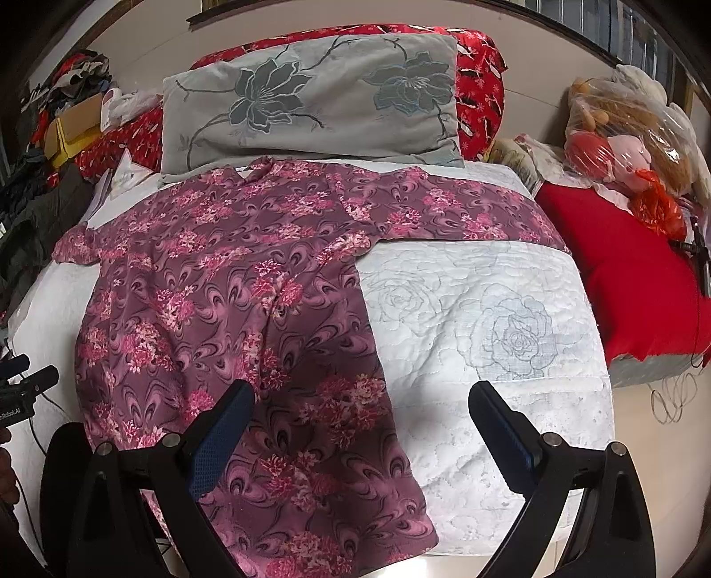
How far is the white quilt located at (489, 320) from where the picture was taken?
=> about 224 millimetres
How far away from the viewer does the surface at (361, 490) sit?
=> about 161 millimetres
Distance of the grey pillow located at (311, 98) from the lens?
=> about 359 millimetres
